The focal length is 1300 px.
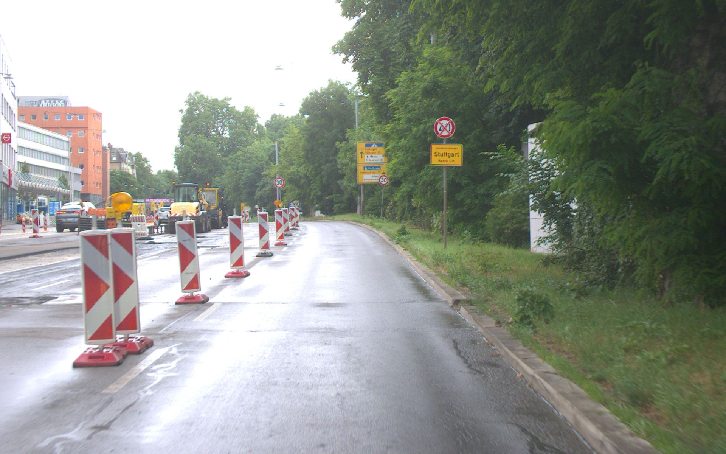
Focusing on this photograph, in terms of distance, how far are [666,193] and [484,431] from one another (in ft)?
24.7

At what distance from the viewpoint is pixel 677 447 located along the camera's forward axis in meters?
7.21

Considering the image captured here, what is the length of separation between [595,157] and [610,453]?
8.04 meters

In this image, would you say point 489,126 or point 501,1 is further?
point 489,126

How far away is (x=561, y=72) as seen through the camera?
1797cm

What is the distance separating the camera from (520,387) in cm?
1083

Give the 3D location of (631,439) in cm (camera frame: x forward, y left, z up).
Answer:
(788, -165, -131)

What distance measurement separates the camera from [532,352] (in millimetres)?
12568

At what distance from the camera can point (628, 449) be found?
7.64 meters

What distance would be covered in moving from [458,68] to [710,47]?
31413mm

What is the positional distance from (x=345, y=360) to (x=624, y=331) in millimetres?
2835

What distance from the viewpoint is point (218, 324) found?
1599 cm

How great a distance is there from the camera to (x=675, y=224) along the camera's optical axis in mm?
15669

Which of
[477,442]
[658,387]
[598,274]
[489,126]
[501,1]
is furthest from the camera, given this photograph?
[489,126]

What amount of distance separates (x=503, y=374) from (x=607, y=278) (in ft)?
34.0

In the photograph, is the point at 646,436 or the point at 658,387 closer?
the point at 646,436

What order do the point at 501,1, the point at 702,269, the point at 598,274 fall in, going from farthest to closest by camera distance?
the point at 598,274 > the point at 501,1 > the point at 702,269

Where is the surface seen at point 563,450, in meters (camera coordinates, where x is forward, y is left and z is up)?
(8.20, -1.28, -1.43)

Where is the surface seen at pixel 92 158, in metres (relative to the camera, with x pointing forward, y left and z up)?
(12.61, 2.61, 0.61)

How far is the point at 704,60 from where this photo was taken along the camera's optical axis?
17148 mm

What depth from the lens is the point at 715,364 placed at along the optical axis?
1085 centimetres

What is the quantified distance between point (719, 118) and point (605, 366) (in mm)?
7191

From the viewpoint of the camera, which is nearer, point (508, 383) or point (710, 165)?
point (508, 383)
